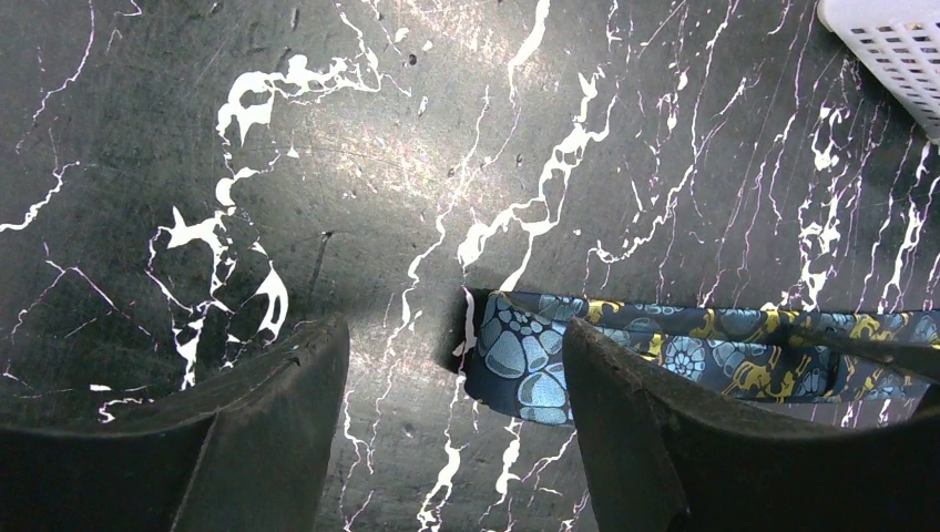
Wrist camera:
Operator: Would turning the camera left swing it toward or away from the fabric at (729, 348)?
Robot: Away from.
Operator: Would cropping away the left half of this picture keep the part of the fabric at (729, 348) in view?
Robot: Yes.
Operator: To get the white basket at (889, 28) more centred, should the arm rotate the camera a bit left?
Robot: No.
